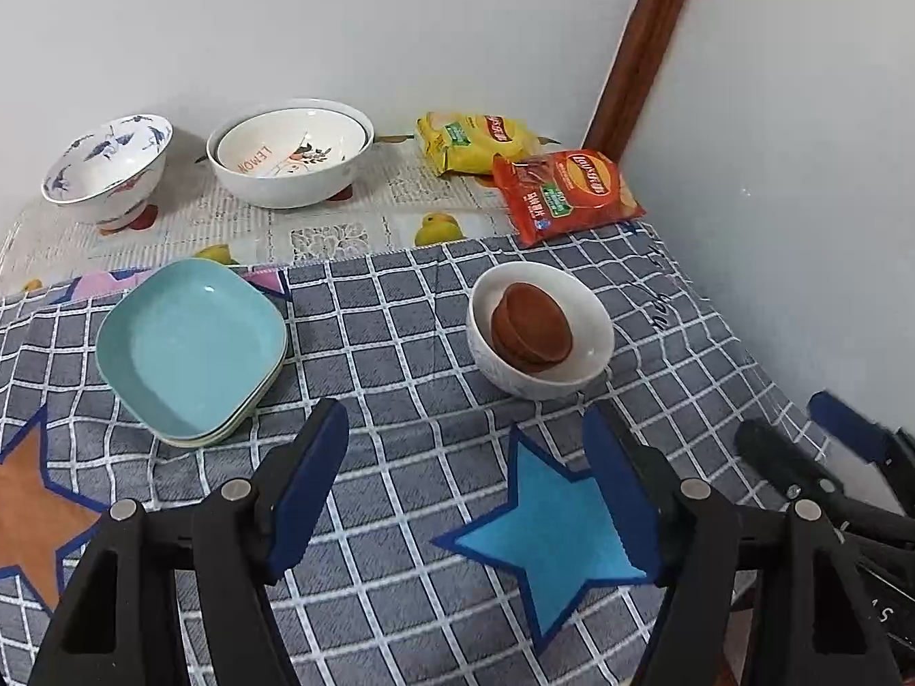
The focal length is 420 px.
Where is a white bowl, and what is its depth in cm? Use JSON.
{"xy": [588, 318], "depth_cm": 35.2}
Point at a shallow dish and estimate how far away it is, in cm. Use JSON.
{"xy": [186, 352], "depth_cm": 27.9}
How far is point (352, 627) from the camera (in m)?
0.198
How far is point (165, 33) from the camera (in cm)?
33.4
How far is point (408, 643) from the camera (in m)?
0.198
